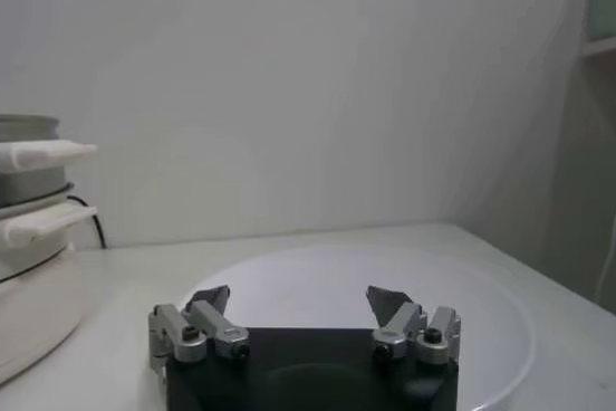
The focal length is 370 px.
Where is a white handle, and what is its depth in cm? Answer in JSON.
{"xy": [21, 155], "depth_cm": 29.1}
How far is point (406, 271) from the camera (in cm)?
44.4
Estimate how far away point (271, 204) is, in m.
0.669
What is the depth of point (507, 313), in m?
0.327
